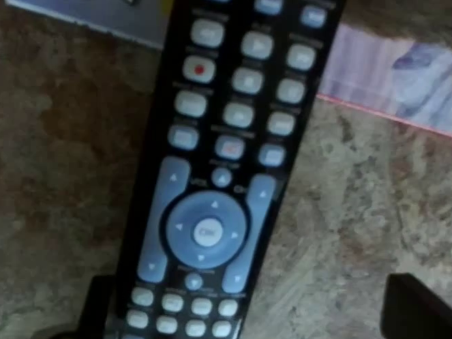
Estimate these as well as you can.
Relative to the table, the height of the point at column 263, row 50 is 3.7 cm.
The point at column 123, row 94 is 0.0 cm above the table.
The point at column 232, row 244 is 3.9 cm above the table.
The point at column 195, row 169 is 3.7 cm above the table.
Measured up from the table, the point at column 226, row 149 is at 3.8 cm.
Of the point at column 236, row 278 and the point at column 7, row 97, the point at column 7, row 97 is lower.
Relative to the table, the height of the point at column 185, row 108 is 3.6 cm.
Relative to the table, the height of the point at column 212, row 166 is 3.8 cm.
